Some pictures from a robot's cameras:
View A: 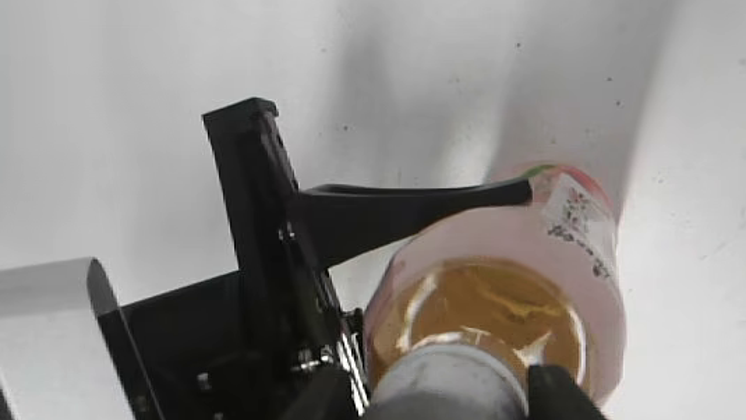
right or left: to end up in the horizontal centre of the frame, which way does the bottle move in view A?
left
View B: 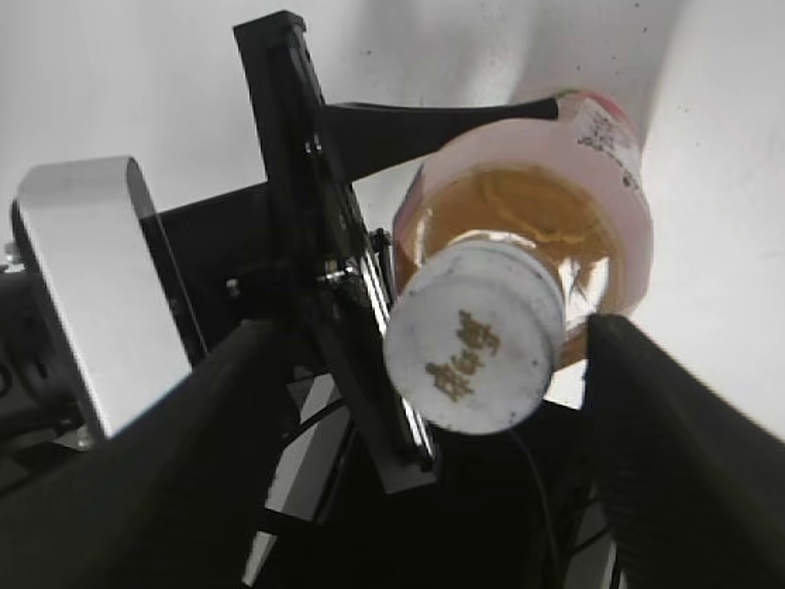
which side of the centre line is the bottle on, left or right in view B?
right
